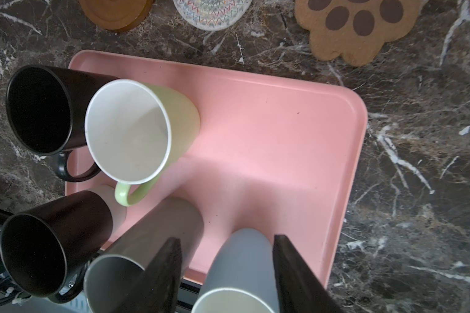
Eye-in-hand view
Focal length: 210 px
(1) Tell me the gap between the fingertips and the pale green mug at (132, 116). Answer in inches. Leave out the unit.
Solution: 6.7
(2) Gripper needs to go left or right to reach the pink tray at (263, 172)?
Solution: right
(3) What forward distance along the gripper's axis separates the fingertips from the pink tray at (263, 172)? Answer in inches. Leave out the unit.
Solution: 5.8
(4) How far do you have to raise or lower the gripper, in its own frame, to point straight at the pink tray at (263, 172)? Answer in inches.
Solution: down: 2.8
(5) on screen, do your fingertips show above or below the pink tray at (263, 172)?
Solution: below
